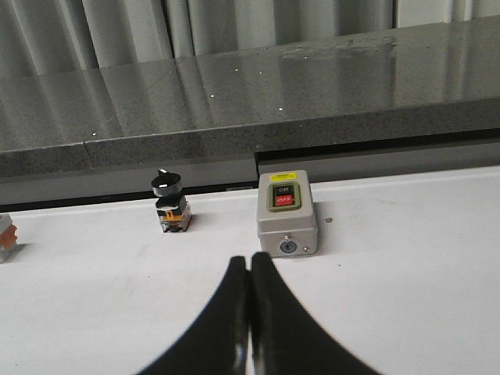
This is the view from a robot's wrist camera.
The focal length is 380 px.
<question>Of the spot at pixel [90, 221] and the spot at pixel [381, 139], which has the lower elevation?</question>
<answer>the spot at pixel [90, 221]</answer>
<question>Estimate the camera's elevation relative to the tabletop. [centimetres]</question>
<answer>25.6 centimetres</answer>
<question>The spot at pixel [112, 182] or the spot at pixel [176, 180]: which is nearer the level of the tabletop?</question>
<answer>the spot at pixel [112, 182]</answer>
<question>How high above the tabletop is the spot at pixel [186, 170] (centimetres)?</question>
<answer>3.4 centimetres</answer>
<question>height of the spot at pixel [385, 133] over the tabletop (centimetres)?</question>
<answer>6.5 centimetres</answer>
